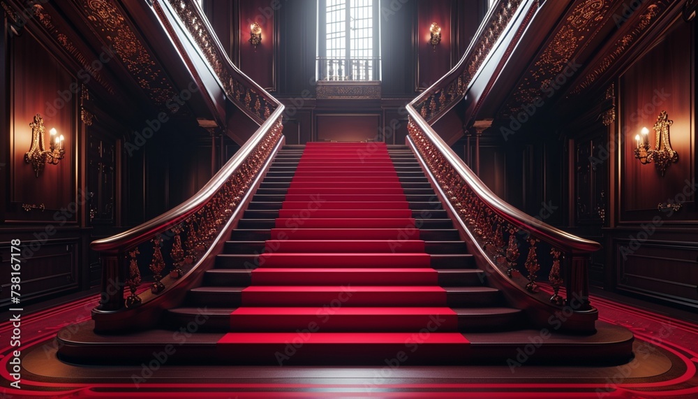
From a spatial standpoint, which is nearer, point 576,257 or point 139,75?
point 576,257

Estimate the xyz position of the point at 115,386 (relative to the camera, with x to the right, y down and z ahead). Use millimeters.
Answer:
(-1332, 1063, 2393)

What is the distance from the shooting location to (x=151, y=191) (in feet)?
26.0

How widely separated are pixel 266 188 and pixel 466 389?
4154 millimetres

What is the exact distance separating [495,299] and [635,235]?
3.04 m

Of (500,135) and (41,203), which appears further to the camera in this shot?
(500,135)

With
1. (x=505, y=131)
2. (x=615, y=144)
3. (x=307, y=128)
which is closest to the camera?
(x=615, y=144)

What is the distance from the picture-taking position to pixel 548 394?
2.31m

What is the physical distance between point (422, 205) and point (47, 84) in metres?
4.62

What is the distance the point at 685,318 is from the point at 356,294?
3257mm

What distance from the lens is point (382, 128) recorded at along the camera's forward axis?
10.2 metres

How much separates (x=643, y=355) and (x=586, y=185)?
166 inches

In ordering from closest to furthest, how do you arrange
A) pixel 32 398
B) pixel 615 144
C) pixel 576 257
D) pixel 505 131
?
pixel 32 398 → pixel 576 257 → pixel 615 144 → pixel 505 131

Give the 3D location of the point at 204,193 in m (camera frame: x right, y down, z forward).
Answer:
(-1.36, -0.05, 3.93)

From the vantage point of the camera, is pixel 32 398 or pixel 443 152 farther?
pixel 443 152

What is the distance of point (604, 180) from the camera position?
600 centimetres

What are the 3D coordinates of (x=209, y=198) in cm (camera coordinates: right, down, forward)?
(-132, -1, 399)

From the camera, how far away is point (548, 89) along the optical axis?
643 cm

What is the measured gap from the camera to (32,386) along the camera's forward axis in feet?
7.70

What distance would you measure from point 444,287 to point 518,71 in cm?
378

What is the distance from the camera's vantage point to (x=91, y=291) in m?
5.38

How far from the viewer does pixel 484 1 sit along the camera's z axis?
33.2 feet

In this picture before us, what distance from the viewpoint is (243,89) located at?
27.4ft
